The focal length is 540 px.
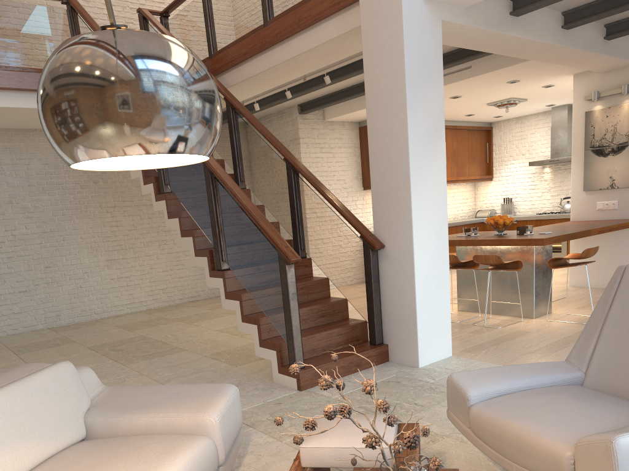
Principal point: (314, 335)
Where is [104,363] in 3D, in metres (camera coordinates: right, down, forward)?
(-2.22, 0.30, 5.67)

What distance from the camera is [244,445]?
10.9 feet

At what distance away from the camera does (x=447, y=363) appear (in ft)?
15.1

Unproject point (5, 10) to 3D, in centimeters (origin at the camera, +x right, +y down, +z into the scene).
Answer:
(-352, -369, 609)

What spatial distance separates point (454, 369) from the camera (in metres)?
4.42

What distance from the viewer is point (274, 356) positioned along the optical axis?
14.5 ft

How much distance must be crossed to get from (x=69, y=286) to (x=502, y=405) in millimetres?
7444

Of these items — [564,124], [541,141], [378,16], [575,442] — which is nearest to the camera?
[575,442]

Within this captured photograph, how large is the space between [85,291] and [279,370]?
17.2 feet

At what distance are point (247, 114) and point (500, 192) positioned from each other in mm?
7246

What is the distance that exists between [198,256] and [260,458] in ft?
8.59

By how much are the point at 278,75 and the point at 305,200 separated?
175 centimetres

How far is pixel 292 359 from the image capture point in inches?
167

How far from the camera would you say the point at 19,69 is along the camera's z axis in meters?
6.20

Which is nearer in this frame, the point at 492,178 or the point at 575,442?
the point at 575,442

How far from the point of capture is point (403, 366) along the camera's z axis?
463cm

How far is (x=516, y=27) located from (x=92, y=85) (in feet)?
16.7

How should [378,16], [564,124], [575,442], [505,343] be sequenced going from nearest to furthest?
[575,442] → [378,16] → [505,343] → [564,124]

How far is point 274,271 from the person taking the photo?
4.25 m

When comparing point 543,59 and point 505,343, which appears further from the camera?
point 543,59

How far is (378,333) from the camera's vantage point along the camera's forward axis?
476 cm

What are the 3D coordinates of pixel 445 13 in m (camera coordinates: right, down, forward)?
(1.02, -2.53, 4.20)

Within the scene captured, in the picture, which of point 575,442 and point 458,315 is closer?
point 575,442
